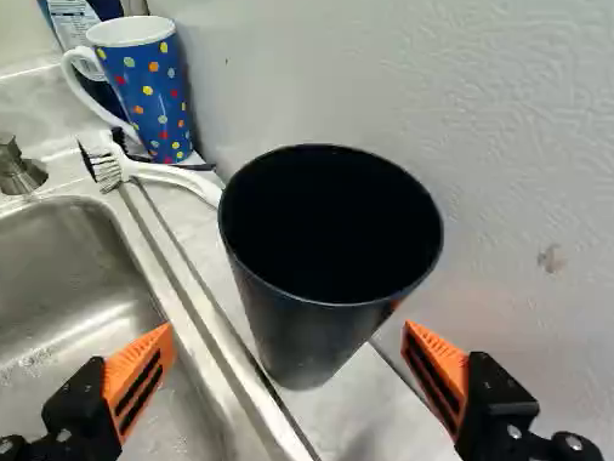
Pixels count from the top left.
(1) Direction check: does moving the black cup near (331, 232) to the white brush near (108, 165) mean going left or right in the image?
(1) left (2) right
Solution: (1)
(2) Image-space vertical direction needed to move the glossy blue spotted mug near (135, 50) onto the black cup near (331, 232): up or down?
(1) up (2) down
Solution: (2)
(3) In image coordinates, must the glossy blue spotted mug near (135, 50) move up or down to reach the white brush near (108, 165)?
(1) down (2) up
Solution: (1)
